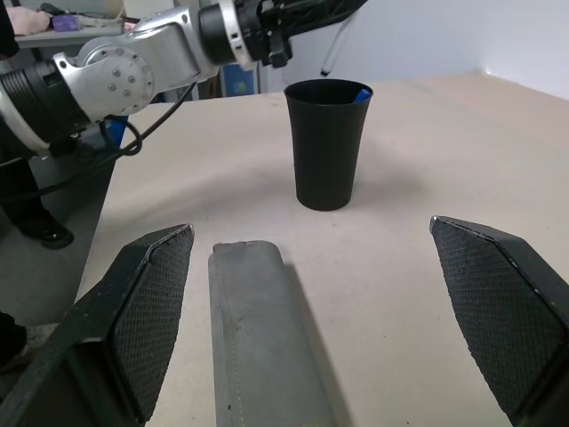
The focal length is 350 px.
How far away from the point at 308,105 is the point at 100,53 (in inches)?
6.48

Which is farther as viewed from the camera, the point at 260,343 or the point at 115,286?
the point at 260,343

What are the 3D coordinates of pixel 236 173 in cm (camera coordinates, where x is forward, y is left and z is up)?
(43.4, 5.5, 4.6)

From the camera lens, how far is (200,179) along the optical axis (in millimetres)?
426

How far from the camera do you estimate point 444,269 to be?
0.318 feet

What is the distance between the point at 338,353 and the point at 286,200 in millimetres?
187

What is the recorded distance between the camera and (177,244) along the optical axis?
3.48 inches

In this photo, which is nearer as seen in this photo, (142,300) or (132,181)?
(142,300)

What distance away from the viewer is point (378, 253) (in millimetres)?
311

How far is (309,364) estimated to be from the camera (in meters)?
0.196

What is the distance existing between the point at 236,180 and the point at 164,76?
15.5 centimetres

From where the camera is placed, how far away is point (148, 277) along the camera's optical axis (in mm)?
69

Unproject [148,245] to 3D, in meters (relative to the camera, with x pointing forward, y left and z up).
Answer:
(0.075, 0.028, -0.007)

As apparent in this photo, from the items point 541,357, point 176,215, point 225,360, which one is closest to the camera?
point 541,357

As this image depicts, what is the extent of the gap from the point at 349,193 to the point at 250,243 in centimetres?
13.7

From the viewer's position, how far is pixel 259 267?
0.847ft

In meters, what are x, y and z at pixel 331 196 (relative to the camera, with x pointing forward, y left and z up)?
(0.356, -0.051, 0.016)

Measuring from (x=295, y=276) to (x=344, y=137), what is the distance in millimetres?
131

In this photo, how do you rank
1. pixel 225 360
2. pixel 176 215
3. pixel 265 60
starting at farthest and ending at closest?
pixel 176 215, pixel 265 60, pixel 225 360

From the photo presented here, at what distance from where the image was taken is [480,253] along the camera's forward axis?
7.9 centimetres

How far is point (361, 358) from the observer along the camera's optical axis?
22.8 cm

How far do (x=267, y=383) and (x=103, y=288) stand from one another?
14.5 cm

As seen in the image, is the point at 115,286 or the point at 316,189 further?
the point at 316,189
